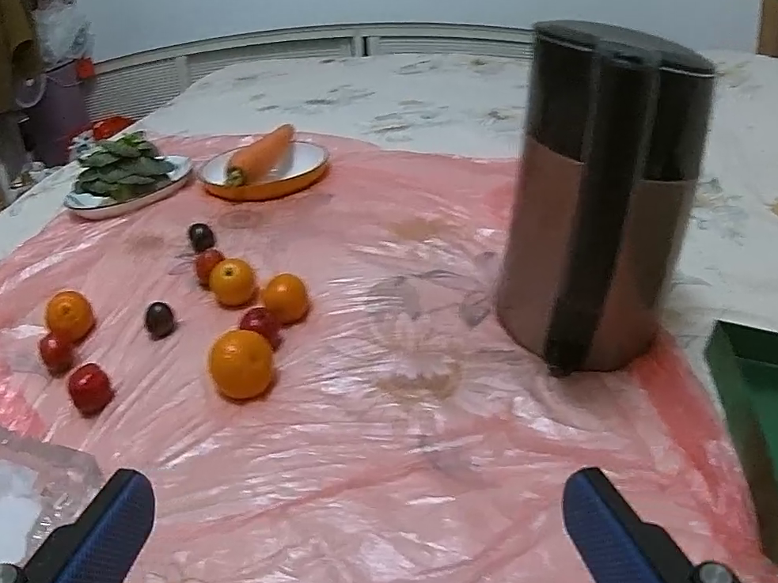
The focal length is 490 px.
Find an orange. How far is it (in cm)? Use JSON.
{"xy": [242, 361], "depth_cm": 30.5}
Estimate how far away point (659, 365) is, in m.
0.324
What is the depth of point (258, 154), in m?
0.578
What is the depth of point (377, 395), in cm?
30.6
